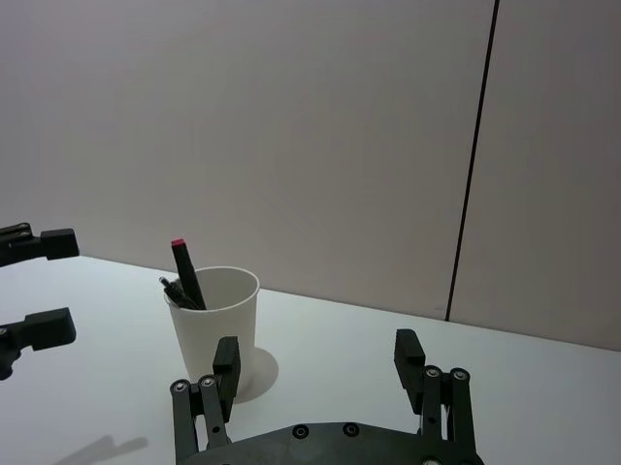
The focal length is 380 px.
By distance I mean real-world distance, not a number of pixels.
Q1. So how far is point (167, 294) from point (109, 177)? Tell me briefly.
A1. About 13.8 in, straight-line.

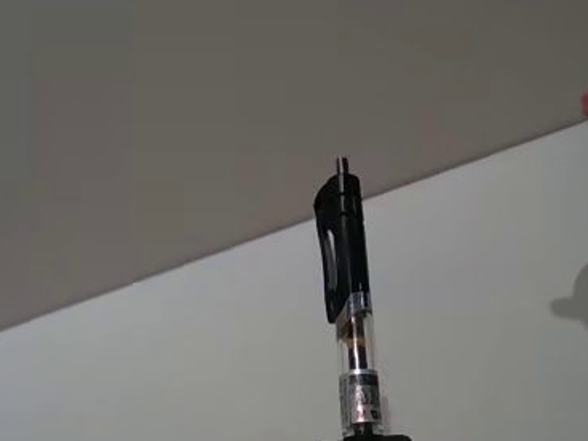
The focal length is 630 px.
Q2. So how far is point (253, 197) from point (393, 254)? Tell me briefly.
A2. About 4.1 in, straight-line.

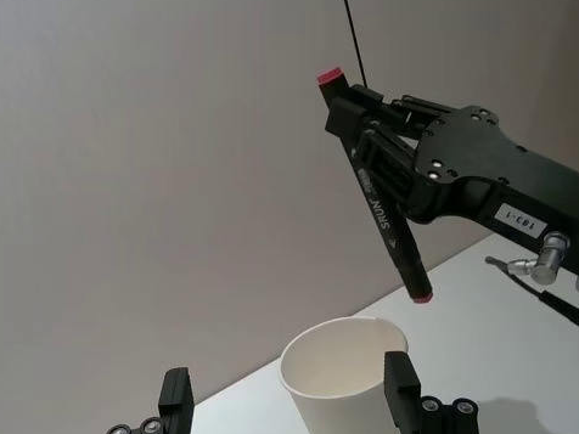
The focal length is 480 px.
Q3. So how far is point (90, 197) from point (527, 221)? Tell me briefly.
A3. About 13.6 in, straight-line.

